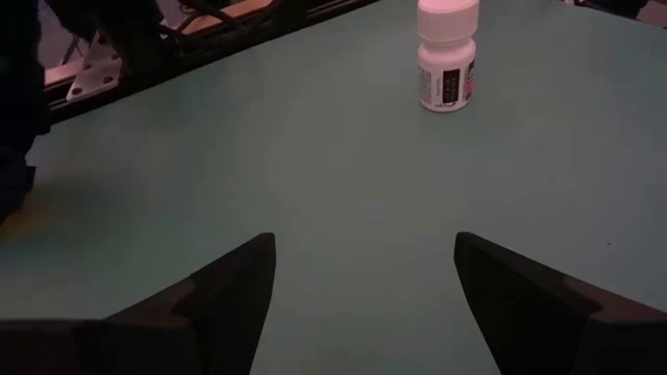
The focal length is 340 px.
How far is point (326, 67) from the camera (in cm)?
28.8
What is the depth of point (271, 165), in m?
0.223
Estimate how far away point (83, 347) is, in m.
0.036
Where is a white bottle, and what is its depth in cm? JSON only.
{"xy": [448, 57], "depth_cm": 19.6}
